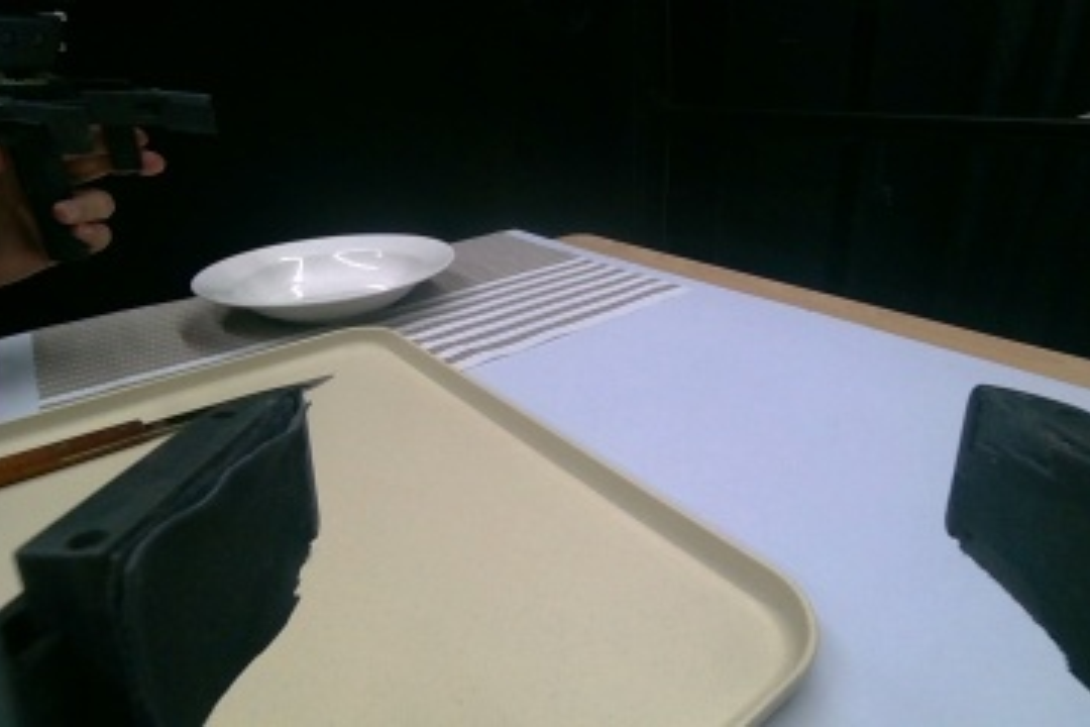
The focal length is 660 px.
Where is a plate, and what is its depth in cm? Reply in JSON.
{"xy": [325, 280], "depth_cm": 59.9}
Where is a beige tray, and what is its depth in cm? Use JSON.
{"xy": [522, 598], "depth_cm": 24.3}
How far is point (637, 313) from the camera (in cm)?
51.8
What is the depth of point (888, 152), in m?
1.688
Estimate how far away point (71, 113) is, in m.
0.343
